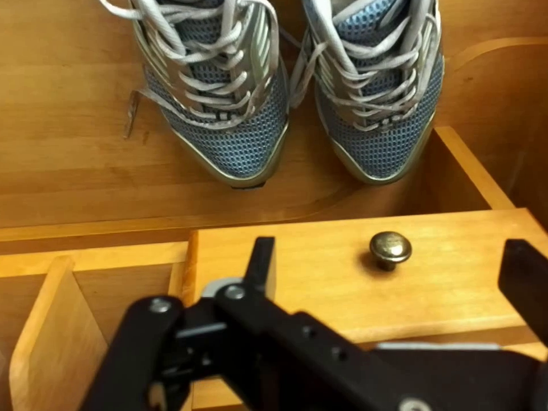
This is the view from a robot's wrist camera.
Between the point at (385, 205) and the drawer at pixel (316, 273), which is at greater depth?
point at (385, 205)
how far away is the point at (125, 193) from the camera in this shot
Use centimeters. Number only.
41.8
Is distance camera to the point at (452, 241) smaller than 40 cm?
Yes.
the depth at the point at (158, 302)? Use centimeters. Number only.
10.9
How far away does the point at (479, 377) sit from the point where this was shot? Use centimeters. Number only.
8.3
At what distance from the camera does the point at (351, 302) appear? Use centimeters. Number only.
19.9
